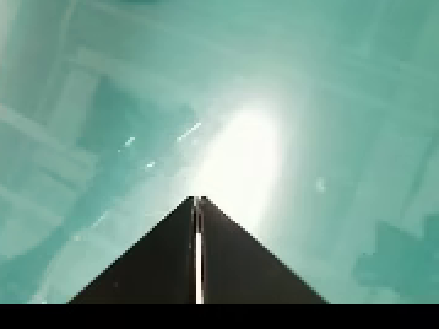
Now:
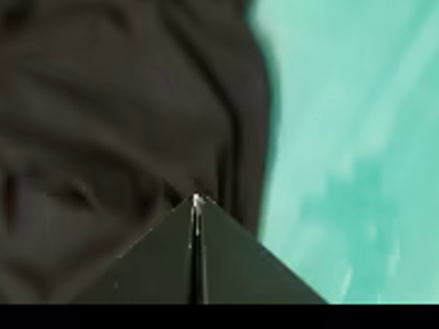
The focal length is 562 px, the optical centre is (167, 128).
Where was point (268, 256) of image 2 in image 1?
on the gripper
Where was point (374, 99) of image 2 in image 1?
[435, 150]
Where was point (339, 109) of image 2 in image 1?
[396, 164]
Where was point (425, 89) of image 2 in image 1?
out of view
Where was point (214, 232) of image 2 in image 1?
on the gripper
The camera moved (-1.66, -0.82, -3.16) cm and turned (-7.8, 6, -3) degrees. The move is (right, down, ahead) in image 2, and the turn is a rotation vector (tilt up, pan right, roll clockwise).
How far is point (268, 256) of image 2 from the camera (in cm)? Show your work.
Same point in image 1: it moves with the camera, so can't triangulate
Depth by eye ≈ 12.4 cm
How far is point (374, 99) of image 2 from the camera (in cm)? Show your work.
Same point in image 1: (435, 150)
Lens distortion: small
With the camera's turn undone = (435, 150) rotated by (7.8, -6, 3) degrees = (367, 86)
Disparity in y = 86 - 99 = -13 px
Pixels from centre = 86 - 128 = -42 px
Depth = (focal length * move down - pixels from centre * move ahead) / disparity = (562 * (-0.82) - (-42) * (-3.16)) / (-13) = (-460.84 - 132.72) / (-13) = -593.56 / (-13) = 45.7 cm
